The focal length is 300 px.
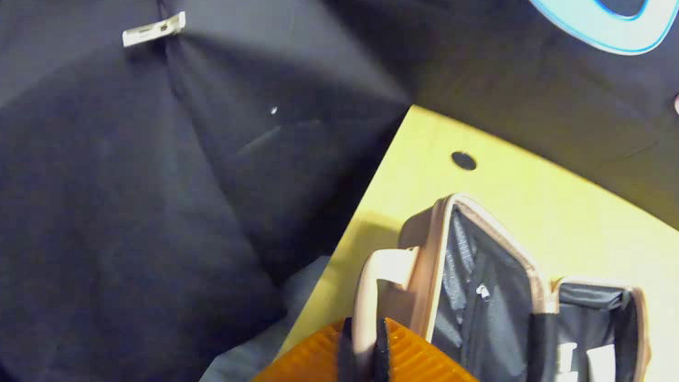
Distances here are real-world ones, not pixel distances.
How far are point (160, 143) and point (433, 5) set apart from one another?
487mm

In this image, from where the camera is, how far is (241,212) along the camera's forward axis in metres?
0.59

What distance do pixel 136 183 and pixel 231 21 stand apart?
317mm

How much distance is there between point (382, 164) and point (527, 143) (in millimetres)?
346

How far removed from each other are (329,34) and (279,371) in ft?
1.79

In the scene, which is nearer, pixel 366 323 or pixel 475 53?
pixel 366 323

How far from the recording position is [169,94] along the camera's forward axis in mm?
374

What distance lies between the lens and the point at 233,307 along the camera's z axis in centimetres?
65.3

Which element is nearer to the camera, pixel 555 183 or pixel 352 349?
pixel 352 349

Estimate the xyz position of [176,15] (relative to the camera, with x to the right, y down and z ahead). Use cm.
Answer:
(-22.4, -25.6, 27.7)

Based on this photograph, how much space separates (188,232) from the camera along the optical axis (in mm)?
481

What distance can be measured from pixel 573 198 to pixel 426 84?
0.44 meters

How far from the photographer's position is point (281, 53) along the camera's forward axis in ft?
1.50

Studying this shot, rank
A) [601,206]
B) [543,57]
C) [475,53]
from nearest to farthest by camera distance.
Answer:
1. [543,57]
2. [475,53]
3. [601,206]

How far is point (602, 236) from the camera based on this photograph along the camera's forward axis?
438 mm

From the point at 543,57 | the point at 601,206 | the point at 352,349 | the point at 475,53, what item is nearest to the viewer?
the point at 352,349

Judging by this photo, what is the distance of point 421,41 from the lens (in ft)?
1.47

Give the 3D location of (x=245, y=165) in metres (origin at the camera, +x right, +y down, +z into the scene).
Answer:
(-0.184, -0.055, 0.555)

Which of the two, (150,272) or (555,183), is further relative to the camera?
(555,183)

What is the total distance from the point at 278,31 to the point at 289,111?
18.8 centimetres

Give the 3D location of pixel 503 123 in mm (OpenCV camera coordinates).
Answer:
(340, -162, 541)

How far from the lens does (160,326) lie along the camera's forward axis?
1.587 feet

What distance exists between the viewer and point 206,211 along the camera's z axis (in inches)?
19.47
